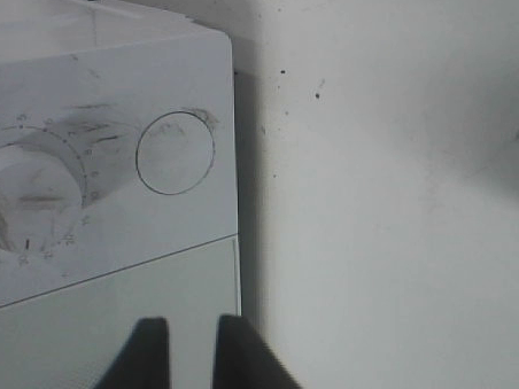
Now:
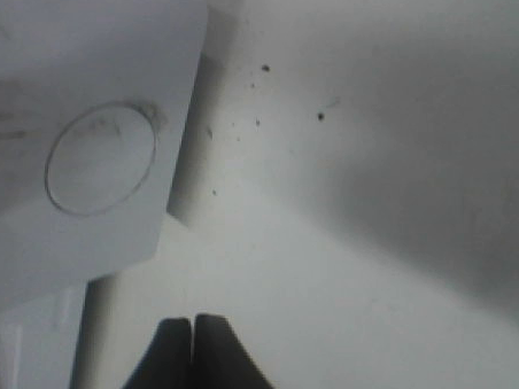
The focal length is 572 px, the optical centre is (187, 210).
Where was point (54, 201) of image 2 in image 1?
[146, 182]
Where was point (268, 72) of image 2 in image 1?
[284, 74]
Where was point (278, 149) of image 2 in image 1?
[301, 127]
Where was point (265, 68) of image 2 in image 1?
[283, 72]
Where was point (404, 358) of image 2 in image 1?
[403, 260]
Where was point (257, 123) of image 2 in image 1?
[287, 113]
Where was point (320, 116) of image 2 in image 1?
[317, 96]
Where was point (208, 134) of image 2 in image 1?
[262, 132]
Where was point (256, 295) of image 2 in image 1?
[312, 245]
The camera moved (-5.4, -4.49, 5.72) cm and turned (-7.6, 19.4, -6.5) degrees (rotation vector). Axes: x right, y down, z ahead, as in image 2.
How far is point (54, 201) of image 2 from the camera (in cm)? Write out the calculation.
Match in image 1: (146, 182)
Lens distortion: small
Without the rotation = (146, 182) rotated by (7.6, -19.4, 6.5) degrees = (-55, 82)
Shift in y = 82 - 201 = -119 px
Pixels from centre = 82 - 210 = -128 px
Depth = (focal length * move down - pixels from centre * move ahead) / shift = (572 * (-4.49) - (-128) * 5.72) / (-119) = (-2568.28 - (-732.16)) / (-119) = -1836.12 / (-119) = 15.4 cm
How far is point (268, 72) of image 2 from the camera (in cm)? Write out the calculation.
Match in image 1: (284, 74)
Lens distortion: small
Without the rotation = (284, 74) rotated by (7.6, -19.4, 6.5) degrees = (108, -8)
Shift in x = 108 - 268 = -160 px
Pixels from centre = 108 - 187 = -79 px
Depth = (focal length * move right - pixels from centre * move ahead) / shift = (572 * (-5.4) - (-79) * 5.72) / (-160) = (-3088.8 - (-451.88)) / (-160) = -2636.92 / (-160) = 16.5 cm
